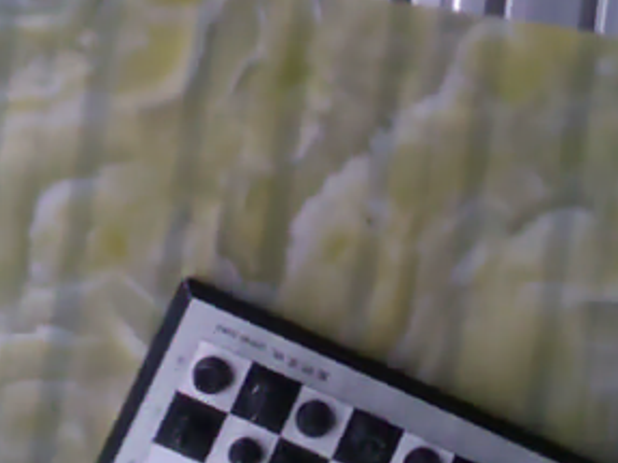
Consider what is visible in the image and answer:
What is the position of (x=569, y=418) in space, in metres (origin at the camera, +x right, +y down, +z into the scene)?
(0.109, 0.079, 0.401)

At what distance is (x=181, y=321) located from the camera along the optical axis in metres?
0.388

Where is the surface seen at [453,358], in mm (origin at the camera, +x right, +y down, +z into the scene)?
(60, 53, 403)

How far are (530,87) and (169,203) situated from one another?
159mm

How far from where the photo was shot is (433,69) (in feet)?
1.337

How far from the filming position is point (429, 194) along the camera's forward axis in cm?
40.6

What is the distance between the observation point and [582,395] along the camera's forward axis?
1.318ft

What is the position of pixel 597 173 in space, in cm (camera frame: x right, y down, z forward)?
(12.2, -2.5, 40.5)

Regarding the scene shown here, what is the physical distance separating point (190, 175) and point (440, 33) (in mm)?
120

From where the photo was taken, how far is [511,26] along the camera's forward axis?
40.8 centimetres

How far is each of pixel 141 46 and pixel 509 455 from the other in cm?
22.5

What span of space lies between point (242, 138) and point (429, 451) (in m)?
0.149

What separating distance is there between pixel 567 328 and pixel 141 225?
0.183 meters

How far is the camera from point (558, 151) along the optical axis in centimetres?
40.6

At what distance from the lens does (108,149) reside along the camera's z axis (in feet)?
1.335

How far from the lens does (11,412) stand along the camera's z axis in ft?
1.321

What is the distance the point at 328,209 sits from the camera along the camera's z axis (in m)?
0.405

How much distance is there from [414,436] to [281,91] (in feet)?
0.498
